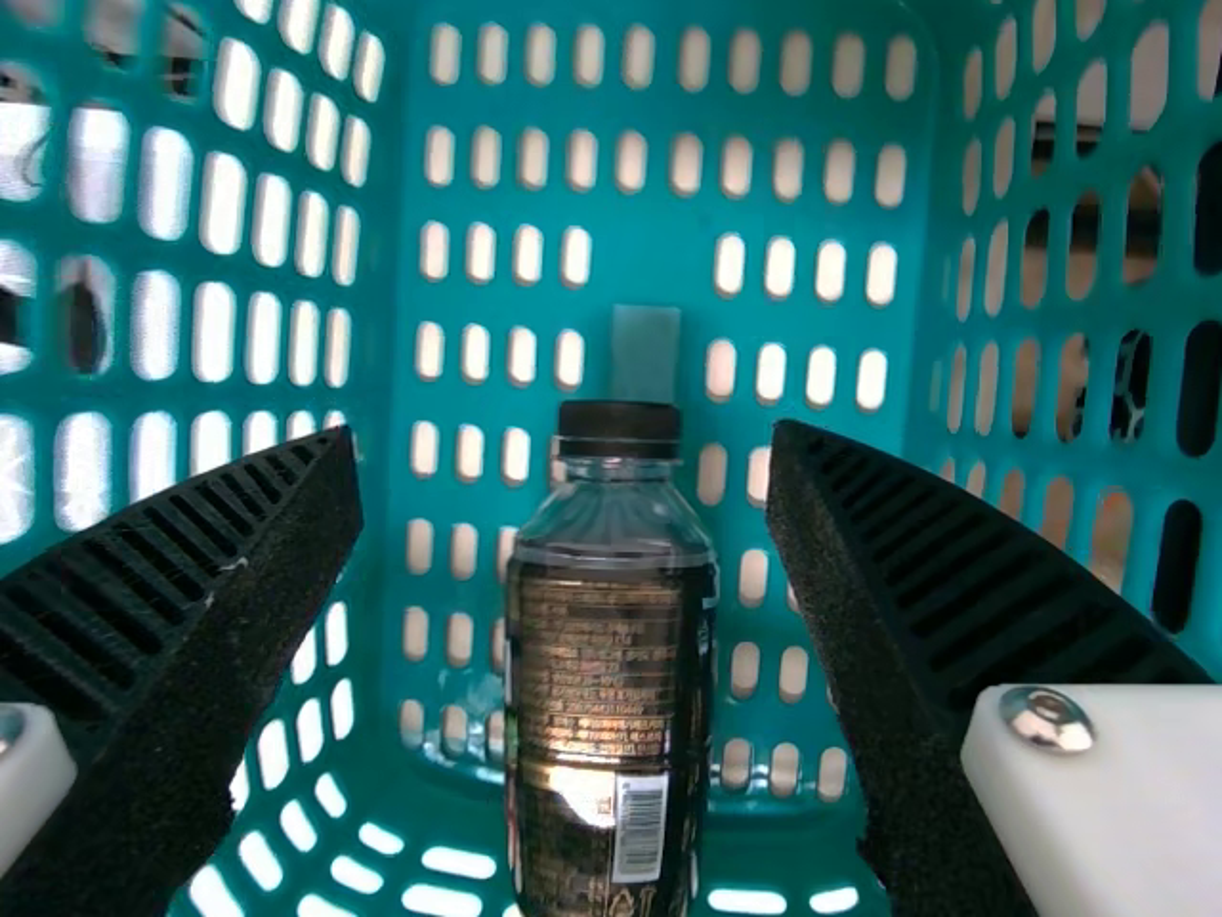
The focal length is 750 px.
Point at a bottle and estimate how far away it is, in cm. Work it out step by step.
Pixel: (613, 564)
Endpoints: (506, 659), (711, 659)
Size in pixels = 711 - 506 = 205 px
True size ~ 6.3 cm
Depth = focal length * true size / size in pixels = 750 * 6.3 / 205 = 23.0 cm
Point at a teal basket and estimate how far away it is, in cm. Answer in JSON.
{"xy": [379, 218], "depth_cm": 27.8}
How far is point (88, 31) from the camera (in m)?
0.162
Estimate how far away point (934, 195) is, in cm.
26.1
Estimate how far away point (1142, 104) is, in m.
0.161
